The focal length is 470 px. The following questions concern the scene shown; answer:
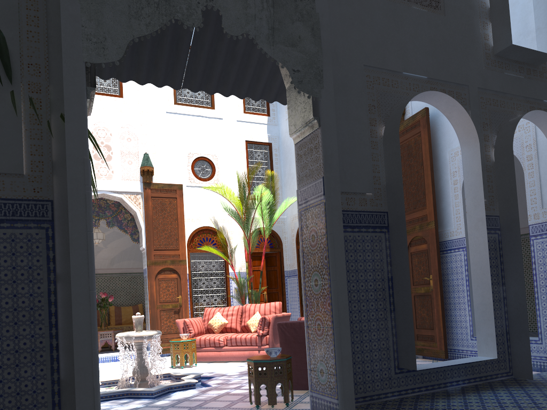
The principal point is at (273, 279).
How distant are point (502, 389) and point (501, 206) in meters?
1.24

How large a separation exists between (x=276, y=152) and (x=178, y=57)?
497 cm

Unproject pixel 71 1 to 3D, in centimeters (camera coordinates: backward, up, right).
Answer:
(-185, 110, -80)

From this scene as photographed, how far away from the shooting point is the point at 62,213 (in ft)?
6.75

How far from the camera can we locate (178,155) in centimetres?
705

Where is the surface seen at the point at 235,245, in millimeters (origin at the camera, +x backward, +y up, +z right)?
(-7344, 527, -599)

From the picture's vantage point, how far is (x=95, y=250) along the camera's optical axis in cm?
863

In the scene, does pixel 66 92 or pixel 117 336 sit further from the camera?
pixel 117 336

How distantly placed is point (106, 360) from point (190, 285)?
157 centimetres

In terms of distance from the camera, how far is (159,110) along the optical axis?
6981 mm

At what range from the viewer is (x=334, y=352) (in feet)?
7.44

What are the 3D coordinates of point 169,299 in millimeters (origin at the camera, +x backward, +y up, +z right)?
(-6788, -295, -1515)

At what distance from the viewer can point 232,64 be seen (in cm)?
302

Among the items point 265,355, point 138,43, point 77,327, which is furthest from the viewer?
point 265,355

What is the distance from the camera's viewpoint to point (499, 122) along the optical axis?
10.8 feet

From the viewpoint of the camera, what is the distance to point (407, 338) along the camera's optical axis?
270 cm

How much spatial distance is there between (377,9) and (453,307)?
9.17ft

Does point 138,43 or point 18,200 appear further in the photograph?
point 138,43

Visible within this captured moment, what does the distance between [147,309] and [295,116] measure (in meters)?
4.92

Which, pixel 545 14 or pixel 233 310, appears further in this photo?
pixel 233 310

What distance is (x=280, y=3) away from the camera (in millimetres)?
2253

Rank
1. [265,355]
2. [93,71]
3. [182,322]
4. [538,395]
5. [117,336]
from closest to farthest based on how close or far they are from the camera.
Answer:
[93,71] < [538,395] < [265,355] < [117,336] < [182,322]

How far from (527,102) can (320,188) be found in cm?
214
